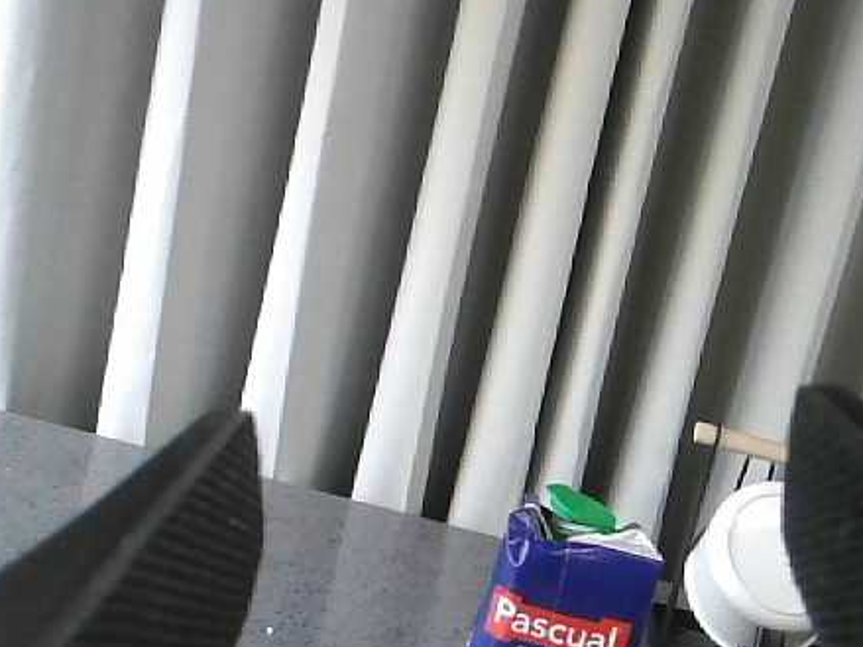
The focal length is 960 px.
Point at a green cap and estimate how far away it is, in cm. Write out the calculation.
Location: (573, 506)
Edges: (551, 496), (615, 526)
Span in pixels = sqrt((615 - 551)^2 + (526 - 496)^2) = 71 px
Real span: about 3.1 cm
Distance from the camera = focal length * real span / span in pixels = 960 * 3.1 / 71 = 41.9 cm
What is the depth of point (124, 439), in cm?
81.4
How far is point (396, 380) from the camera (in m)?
0.80
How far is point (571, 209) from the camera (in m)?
0.75
